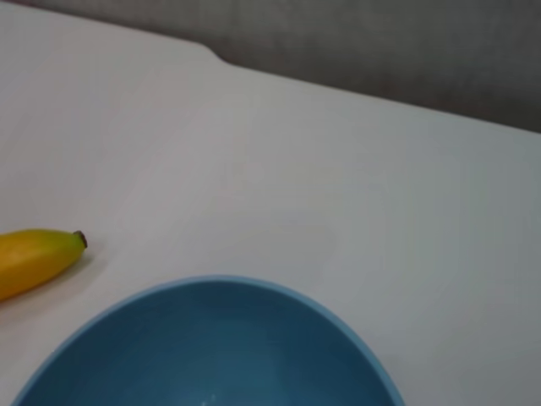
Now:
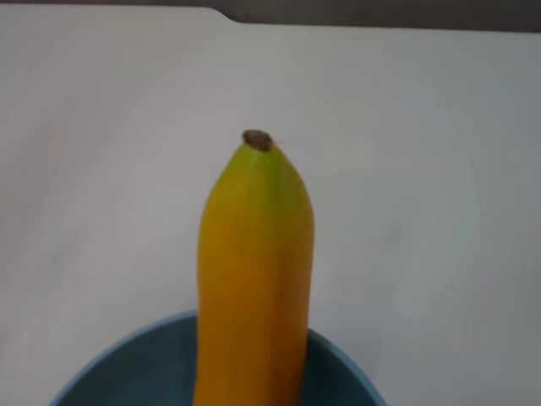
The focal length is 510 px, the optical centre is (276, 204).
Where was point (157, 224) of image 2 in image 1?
[125, 238]
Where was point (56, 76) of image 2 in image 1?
[39, 80]
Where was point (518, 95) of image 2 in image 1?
[470, 173]
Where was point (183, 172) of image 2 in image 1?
[157, 193]
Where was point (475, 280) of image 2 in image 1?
[416, 331]
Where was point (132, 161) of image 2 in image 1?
[107, 174]
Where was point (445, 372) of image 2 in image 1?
out of view
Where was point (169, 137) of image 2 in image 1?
[147, 157]
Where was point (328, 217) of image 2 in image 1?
[291, 256]
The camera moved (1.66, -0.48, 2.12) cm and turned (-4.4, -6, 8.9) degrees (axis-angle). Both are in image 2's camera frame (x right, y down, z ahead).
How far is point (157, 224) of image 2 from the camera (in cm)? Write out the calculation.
Match in image 1: (125, 238)
Lens distortion: small
Corrected for the turn = (125, 238) rotated by (4.4, 6, -8.9) degrees = (186, 217)
Shift in x = 186 - 157 = 29 px
Pixels from centre = 186 - 276 = -90 px
Depth = (focal length · move right - pixels from centre · move ahead) / shift = (510 · 1.66 - (-90) · 2.12) / 29 = (846.6 - (-190.8)) / 29 = 1037.4 / 29 = 35.8 cm
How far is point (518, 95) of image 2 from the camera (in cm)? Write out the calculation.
Match in image 1: (470, 173)
Lens distortion: small
Corrected for the turn = (470, 173) rotated by (4.4, 6, -8.9) degrees = (525, 95)
Shift in x = 525 - 518 = 7 px, too small to triangulate
Estimated depth ≈ 35.0 cm
